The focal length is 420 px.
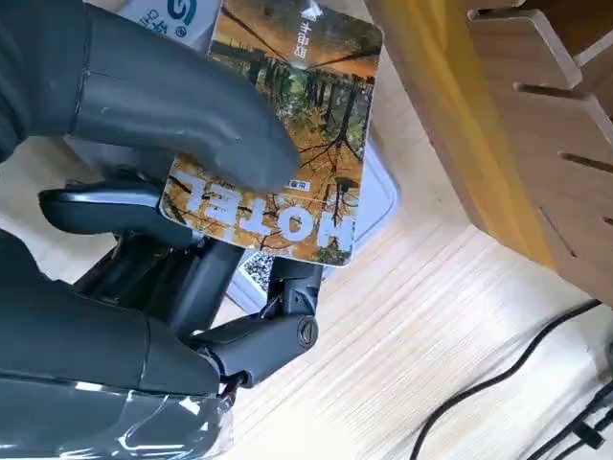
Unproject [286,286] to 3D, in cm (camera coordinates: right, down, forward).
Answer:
(-0.7, 1.9, 13.7)

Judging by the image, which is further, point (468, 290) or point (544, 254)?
point (468, 290)

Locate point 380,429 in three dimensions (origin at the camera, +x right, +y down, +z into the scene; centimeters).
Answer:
(5.2, 14.2, 29.5)

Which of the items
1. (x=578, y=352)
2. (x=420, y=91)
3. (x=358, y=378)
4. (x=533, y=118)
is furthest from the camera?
(x=578, y=352)

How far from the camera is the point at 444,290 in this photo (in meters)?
0.264

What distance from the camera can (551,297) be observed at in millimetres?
311

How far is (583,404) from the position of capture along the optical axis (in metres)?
0.402

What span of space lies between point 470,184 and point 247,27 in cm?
13.3

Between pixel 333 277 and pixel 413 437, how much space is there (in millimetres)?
171

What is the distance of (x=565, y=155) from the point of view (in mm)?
137

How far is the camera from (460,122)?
0.178 metres

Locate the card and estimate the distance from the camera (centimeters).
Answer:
(320, 132), 13.3 centimeters

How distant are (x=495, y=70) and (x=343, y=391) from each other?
8.01 inches

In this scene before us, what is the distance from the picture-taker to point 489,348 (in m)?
0.307

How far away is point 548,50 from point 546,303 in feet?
0.826

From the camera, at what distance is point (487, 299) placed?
11.14 inches

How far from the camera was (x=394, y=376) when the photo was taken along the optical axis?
0.278 meters

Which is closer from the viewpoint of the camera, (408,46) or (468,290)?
(408,46)
